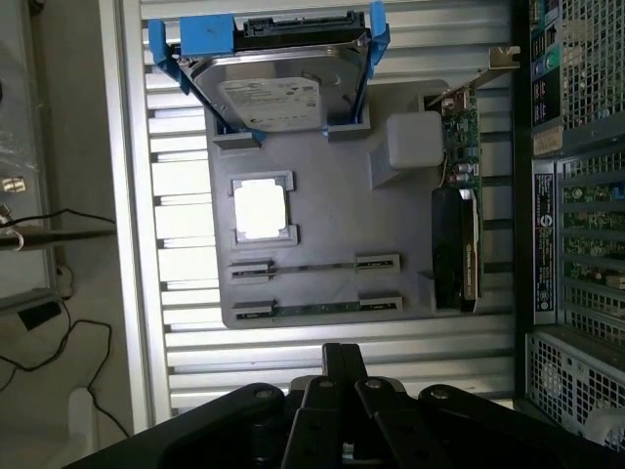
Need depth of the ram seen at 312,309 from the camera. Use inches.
13.5 in.

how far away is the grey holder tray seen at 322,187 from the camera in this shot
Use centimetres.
34.0 cm.

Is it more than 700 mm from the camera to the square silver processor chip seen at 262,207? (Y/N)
N.

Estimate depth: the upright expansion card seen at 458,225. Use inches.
10.7 in.

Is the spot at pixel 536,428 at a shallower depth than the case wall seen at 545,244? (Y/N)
Y.

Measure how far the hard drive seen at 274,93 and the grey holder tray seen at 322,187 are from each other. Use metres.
0.115 m.

